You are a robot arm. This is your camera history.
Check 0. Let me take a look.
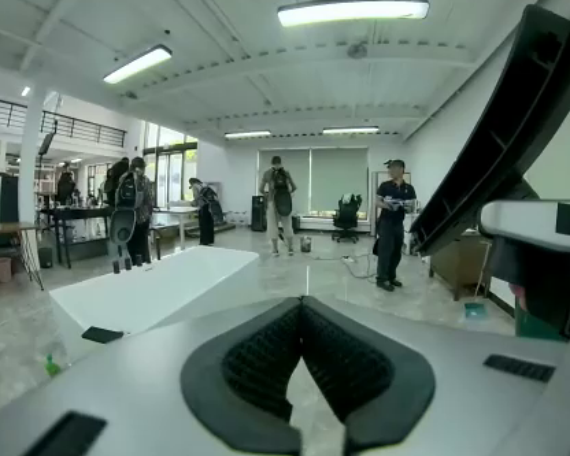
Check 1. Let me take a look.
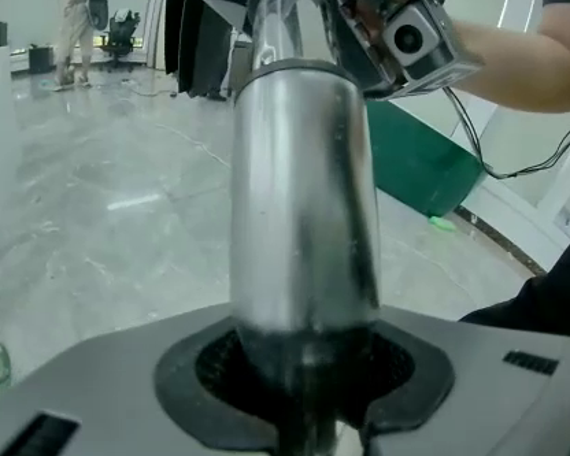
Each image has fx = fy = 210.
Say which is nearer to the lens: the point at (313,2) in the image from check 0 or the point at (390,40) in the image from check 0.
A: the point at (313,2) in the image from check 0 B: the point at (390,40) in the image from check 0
A
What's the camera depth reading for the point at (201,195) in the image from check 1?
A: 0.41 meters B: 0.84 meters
B
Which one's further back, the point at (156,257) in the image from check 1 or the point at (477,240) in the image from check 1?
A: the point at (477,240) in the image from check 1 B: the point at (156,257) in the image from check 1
A
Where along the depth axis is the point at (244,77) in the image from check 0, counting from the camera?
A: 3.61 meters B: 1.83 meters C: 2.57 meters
C
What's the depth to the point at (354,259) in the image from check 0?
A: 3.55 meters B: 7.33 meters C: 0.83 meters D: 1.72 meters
A
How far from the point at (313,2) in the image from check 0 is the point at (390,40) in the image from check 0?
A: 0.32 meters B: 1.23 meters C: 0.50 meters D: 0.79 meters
B
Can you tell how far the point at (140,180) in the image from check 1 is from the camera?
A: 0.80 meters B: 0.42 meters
A
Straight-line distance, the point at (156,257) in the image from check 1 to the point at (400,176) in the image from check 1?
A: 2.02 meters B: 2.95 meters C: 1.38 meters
C
